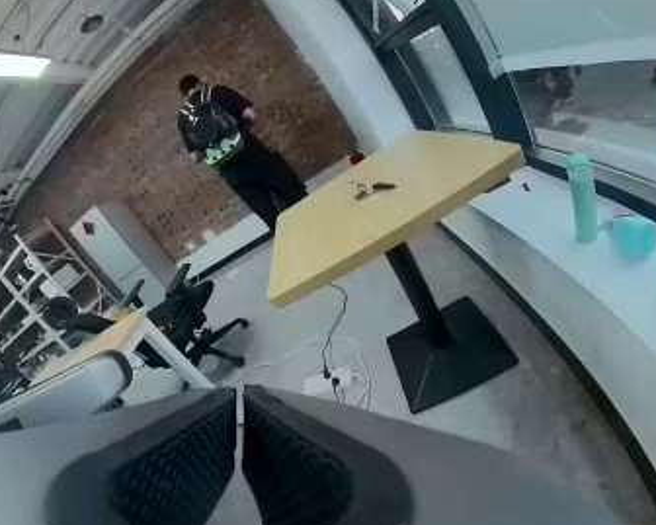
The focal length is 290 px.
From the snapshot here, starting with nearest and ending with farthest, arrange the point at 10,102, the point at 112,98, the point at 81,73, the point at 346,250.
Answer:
the point at 346,250
the point at 10,102
the point at 81,73
the point at 112,98

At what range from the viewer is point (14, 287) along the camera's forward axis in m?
2.67

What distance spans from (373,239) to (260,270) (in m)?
2.30

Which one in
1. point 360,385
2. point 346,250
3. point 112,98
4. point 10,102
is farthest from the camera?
point 112,98

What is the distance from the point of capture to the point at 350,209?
2.573 ft

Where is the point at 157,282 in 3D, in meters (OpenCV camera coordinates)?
(-1.867, 0.246, 2.893)

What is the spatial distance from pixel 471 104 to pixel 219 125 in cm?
150.9

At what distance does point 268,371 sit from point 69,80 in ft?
10.81

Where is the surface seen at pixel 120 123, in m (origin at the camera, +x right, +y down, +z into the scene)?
(-2.253, -1.580, 2.525)

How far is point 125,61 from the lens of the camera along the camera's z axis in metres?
2.13

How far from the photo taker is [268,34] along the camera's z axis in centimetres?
242.9

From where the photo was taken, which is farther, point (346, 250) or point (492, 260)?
point (492, 260)

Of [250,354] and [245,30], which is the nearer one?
[250,354]

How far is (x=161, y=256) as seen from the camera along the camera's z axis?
316.7cm

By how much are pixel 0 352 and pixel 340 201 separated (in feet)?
21.79

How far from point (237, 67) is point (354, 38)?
1500 mm

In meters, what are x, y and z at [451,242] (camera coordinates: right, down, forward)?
(0.682, -0.100, 1.651)

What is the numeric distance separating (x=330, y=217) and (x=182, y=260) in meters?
3.15

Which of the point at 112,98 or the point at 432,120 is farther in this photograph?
the point at 112,98

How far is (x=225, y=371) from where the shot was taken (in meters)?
1.68

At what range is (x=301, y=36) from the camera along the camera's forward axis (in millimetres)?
1974

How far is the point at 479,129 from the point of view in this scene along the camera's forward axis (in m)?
1.52

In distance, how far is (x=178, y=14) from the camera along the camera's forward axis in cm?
211.2
